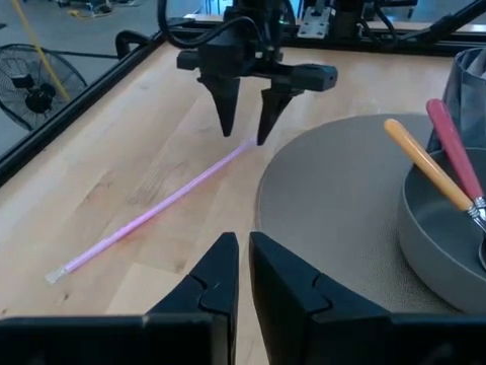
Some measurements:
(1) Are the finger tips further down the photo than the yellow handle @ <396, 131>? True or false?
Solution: True.
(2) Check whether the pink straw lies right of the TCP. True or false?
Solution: false
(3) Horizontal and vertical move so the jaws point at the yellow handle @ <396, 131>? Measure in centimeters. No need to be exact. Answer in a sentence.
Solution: Depth aside, aligning with the yellow handle @ <396, 131> needs a move of 15 cm right and 0 cm up.
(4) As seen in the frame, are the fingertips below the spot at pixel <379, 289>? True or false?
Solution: False.
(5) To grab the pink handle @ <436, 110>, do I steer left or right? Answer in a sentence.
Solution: In this image, the pink handle @ <436, 110> sits on the gripper's right.
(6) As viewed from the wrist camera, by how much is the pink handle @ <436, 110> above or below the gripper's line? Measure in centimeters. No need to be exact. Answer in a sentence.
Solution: The up/down move of the end effector in its own frame that lines it up with the pink handle @ <436, 110> is 2 cm up.
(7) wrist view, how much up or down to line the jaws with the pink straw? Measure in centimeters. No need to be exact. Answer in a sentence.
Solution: Viewed through the wrist-mounted camera, the pink straw is displaced vertically from the gripper's boresight by 12 cm down.
